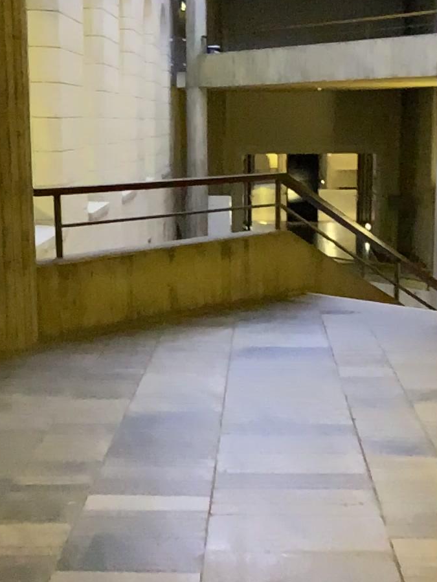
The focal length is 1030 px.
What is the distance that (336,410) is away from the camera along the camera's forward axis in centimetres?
476

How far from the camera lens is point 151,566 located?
3155 mm

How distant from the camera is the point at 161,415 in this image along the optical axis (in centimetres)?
475

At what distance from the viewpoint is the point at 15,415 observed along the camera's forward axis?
4760mm

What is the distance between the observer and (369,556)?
321 centimetres
